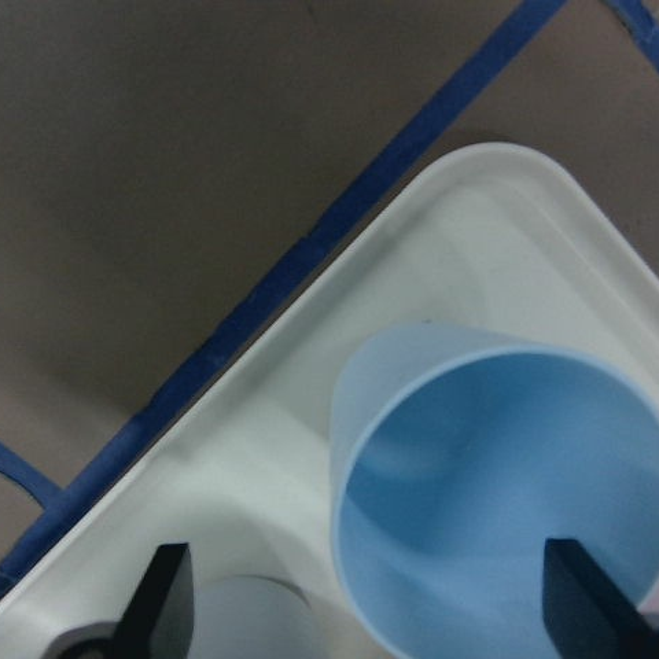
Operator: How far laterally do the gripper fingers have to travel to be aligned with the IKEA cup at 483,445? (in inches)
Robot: right 1.7 inches
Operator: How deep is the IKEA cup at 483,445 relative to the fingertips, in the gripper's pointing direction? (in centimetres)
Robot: 5.3 centimetres
